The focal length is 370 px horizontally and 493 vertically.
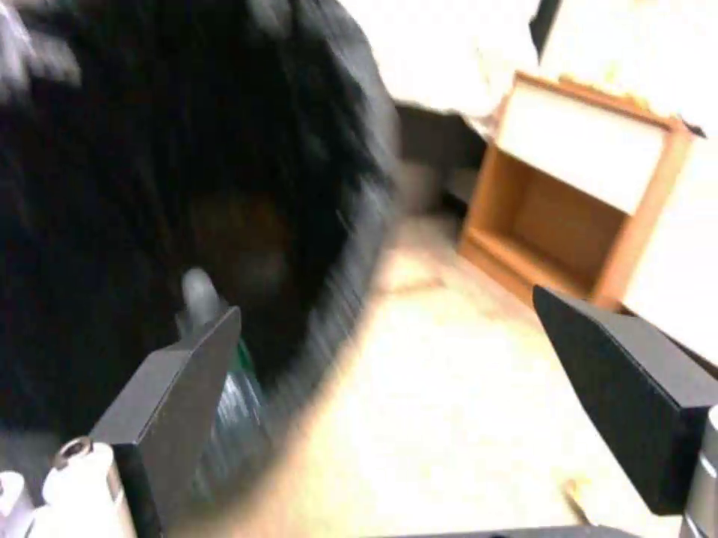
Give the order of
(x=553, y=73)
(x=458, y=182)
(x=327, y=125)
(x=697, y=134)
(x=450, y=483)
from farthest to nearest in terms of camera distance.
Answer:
(x=458, y=182) > (x=553, y=73) > (x=697, y=134) > (x=450, y=483) > (x=327, y=125)

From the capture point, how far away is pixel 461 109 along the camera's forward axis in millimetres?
958

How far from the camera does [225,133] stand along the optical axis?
0.32m

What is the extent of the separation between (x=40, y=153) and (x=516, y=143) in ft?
3.35

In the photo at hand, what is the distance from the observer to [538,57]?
48.98 inches

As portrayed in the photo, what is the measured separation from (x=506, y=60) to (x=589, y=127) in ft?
0.76

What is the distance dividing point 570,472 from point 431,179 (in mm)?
899

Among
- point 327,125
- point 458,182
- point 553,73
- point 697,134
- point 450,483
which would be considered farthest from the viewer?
point 458,182

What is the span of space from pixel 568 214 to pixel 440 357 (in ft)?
2.49

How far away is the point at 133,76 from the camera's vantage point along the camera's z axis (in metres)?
0.28

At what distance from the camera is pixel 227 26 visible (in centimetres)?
28.0

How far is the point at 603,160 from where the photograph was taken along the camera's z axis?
85.8 centimetres

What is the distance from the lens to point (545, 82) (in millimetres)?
941

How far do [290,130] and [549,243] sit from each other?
3.862ft

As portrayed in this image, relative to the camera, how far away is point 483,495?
49.4 centimetres

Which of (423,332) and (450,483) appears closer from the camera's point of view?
(450,483)

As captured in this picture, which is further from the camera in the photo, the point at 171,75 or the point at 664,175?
the point at 664,175

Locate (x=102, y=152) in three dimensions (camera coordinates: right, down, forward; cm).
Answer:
(-19.5, -6.4, 27.8)

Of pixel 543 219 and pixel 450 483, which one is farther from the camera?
pixel 543 219

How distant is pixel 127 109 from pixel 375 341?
0.49 m

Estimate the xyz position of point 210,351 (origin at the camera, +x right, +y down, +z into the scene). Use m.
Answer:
(-0.043, 0.019, 0.106)

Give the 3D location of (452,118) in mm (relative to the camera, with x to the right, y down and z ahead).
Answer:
(258, -303, 1016)

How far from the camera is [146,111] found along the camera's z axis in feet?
0.95
